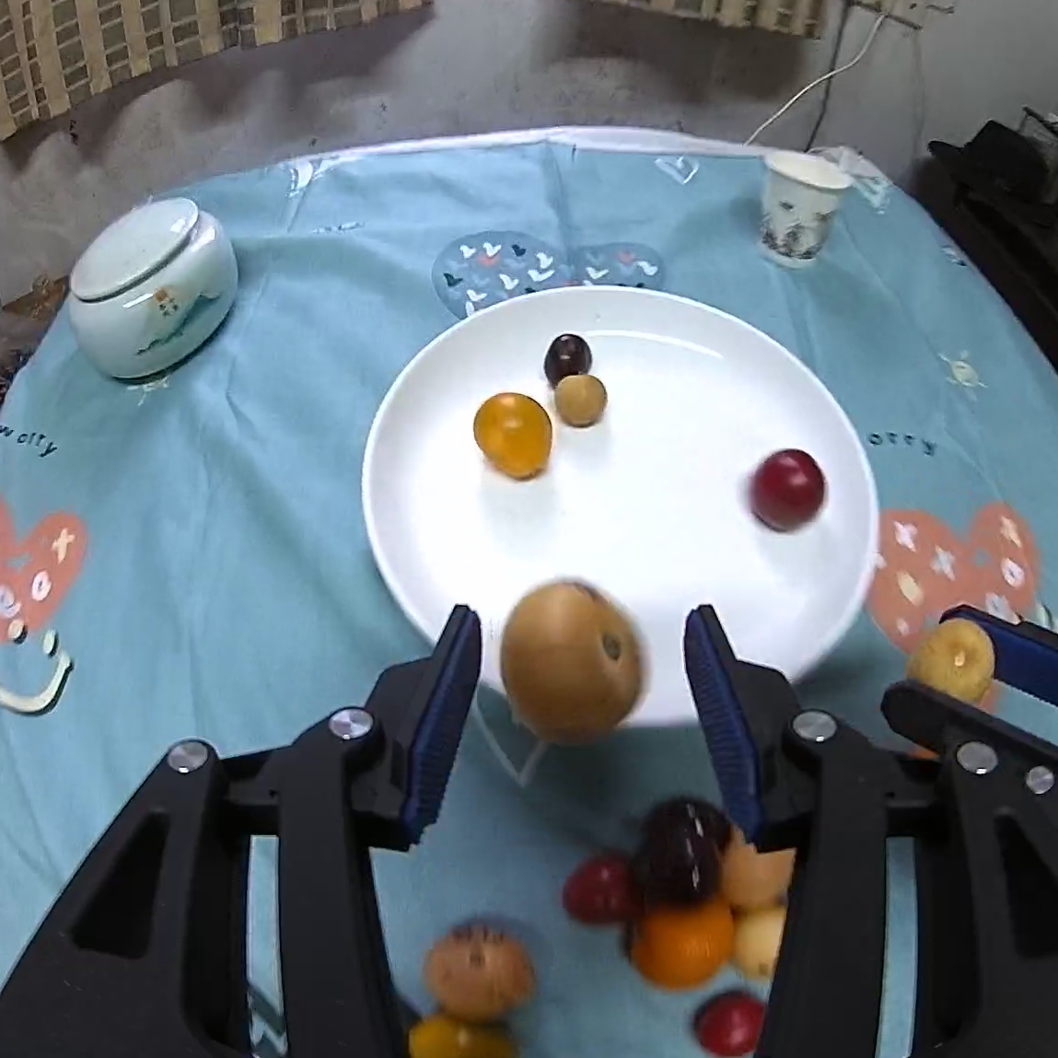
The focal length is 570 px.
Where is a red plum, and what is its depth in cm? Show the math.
Location: (785, 490)
Opposite edges: (758, 520), (816, 462)
Size in pixels = √((816 − 758)² + (520 − 462)²) = 82 px
True size ≈ 4.0 cm
Depth = focal length × true size / size in pixels = 570 × 4.0 / 82 = 27.8 cm
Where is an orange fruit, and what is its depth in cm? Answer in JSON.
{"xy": [514, 435], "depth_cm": 26.5}
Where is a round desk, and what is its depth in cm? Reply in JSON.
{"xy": [231, 552], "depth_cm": 24.9}
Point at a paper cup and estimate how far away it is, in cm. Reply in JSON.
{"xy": [802, 212], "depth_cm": 37.9}
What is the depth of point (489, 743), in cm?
21.3
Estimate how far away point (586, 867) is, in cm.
17.9
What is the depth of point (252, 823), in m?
0.061
